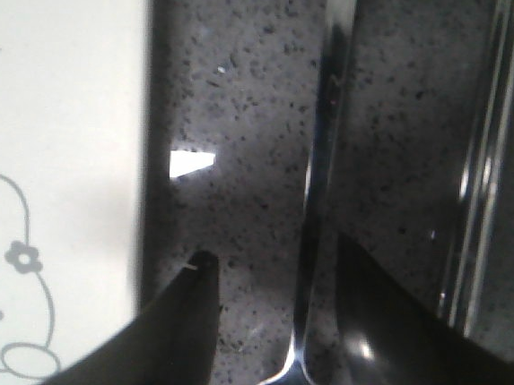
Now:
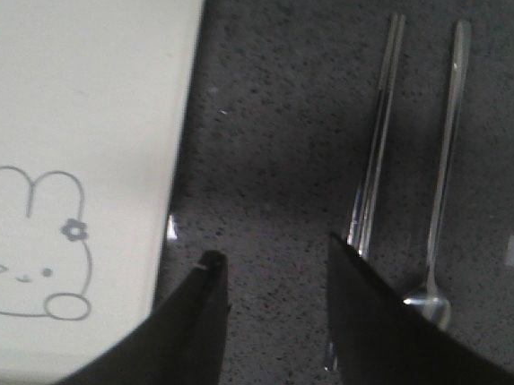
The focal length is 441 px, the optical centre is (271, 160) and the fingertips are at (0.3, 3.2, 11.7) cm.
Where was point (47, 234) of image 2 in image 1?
out of view
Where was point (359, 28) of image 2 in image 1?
out of view
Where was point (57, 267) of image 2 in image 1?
[9, 308]
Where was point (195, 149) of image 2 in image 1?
[182, 132]
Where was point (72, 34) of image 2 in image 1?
out of view
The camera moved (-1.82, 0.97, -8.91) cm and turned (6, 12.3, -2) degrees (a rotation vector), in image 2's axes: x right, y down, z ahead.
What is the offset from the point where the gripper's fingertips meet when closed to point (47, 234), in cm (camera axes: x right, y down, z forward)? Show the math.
In image 1: out of view, so can't triangulate
Depth by eye ≈ 20.9 cm
Right of the camera = (x − centre x) × depth / focal length = (47 − 271) × 20.9 / 441 = -10.6 cm
Down from the camera = (y − centre y) × depth / focal length = (234 − 160) × 20.9 / 441 = 3.5 cm
From the fingertips = (right, down, depth) − fingertips = (-10.6, 3.5, 20.9) − (0.3, 3.2, 11.7) = (-10.9, 0.3, 9.2) cm
Between the fingers? no
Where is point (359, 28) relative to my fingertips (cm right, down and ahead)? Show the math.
In image 1: out of view, so can't triangulate
Depth by eye ≈ 22.3 cm
Right of the camera = (x − centre x) × depth / focal length = (359 − 271) × 22.3 / 441 = 4.4 cm
Down from the camera = (y − centre y) × depth / focal length = (28 − 160) × 22.3 / 441 = -6.7 cm
From the fingertips = (right, down, depth) − fingertips = (4.4, -6.7, 22.3) − (0.3, 3.2, 11.7) = (4.1, -9.9, 10.6) cm
Between the fingers? no
